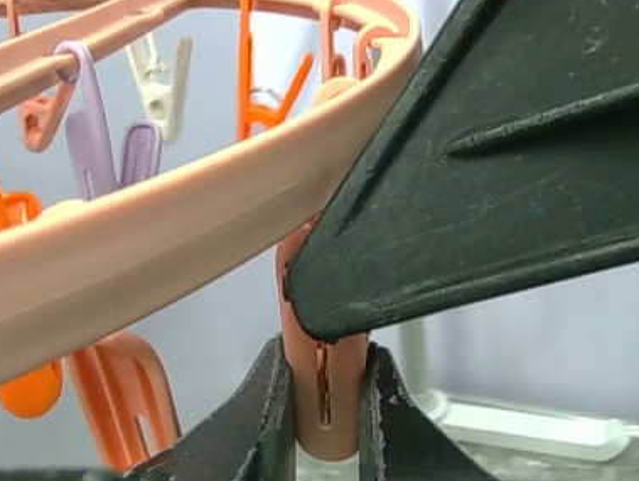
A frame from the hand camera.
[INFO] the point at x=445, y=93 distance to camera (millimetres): 101
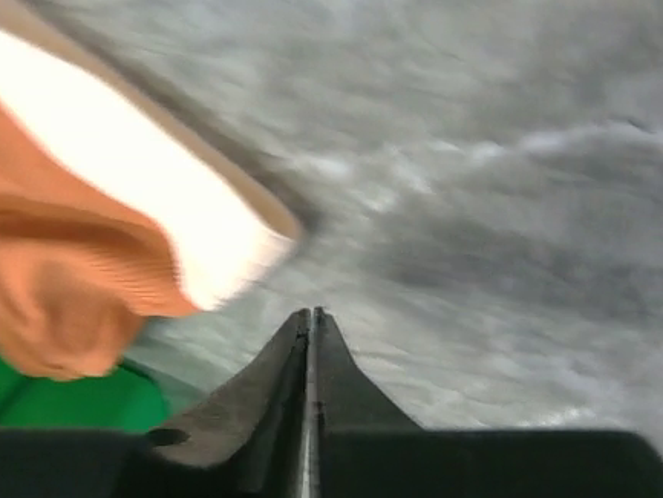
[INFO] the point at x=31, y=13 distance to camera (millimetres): 140
